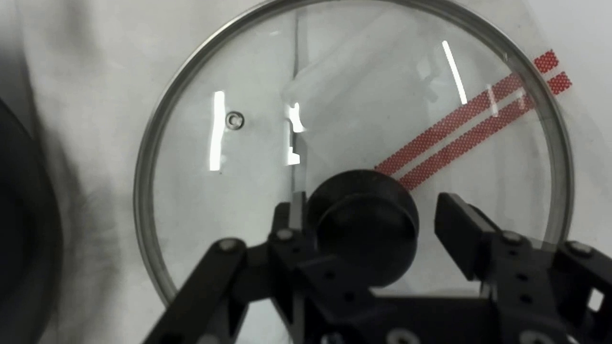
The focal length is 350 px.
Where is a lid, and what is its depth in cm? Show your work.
Position in the image: (398, 91)
Edge pixels: (140, 154), (566, 140)
Size in the image = √((566 - 140)² + (154 - 140)²) = 426 px
Actual size ≈ 24.0 cm
Depth = focal length × actual size / size in the image = 350 × 24.0 / 426 = 19.7 cm
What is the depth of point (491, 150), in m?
0.205
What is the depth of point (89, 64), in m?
0.195
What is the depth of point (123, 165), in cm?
20.5
